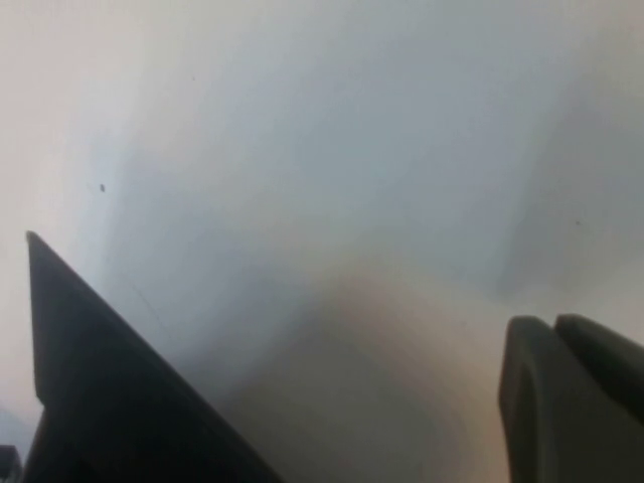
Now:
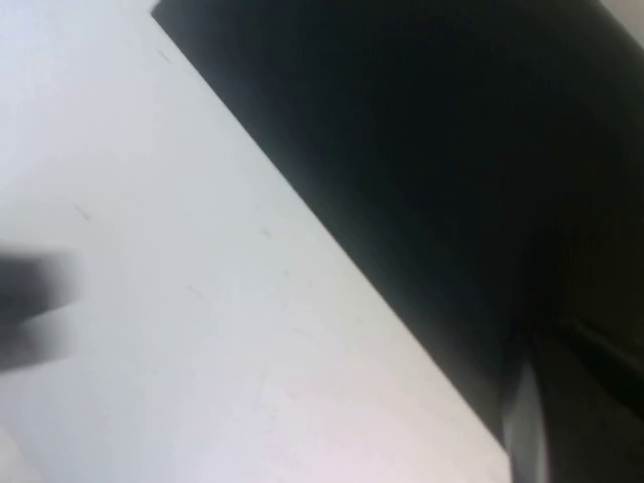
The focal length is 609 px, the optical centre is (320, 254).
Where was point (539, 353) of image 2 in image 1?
on the gripper
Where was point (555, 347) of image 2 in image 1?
on the gripper
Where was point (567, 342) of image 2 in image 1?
on the gripper
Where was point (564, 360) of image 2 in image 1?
on the gripper
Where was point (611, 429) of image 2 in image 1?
on the gripper
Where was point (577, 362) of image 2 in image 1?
on the gripper
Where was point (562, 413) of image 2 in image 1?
on the gripper
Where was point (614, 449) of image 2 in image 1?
on the gripper
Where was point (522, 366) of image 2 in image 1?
on the gripper
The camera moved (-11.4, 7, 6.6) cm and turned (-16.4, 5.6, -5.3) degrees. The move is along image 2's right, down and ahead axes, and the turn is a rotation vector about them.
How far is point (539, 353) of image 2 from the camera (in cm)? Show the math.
In image 1: it moves with the camera, so can't triangulate
Depth ≈ 10.0 cm
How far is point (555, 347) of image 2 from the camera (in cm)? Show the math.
In image 1: it moves with the camera, so can't triangulate
Depth ≈ 10.1 cm
